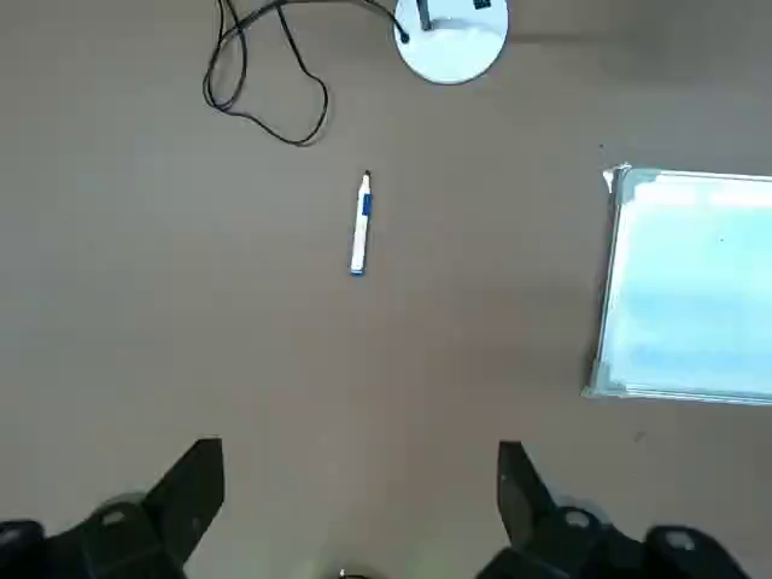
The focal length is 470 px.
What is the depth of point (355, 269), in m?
0.620
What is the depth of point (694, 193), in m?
0.579
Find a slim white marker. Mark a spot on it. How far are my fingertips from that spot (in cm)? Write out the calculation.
Where the fingertips would meet: pixel (363, 448), depth ≈ 15.6 cm
Slim white marker: pixel (366, 198), depth ≈ 61.0 cm
Ahead = object depth - fingertip depth = 61.0 - 15.6 = 45.4 cm
Right of the fingertips ≈ -2.0 cm
Down from the fingertips ≈ -17.8 cm
Distance = sqrt(ahead^2 + right^2 + down^2) = sqrt(45.4^2 + (-2.0)^2 + (-17.8)^2) = 48.8 cm
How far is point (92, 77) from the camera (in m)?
0.611
